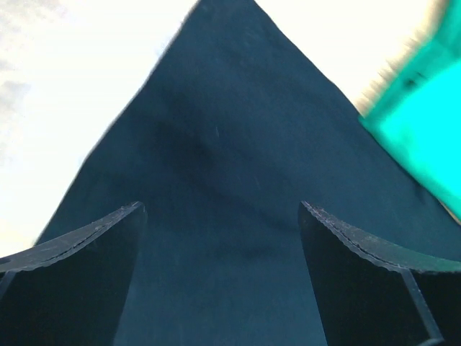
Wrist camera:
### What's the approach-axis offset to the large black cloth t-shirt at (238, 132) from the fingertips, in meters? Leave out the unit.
0.066

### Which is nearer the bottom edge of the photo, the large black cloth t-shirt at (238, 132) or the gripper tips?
the gripper tips

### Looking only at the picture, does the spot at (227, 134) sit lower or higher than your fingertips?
higher

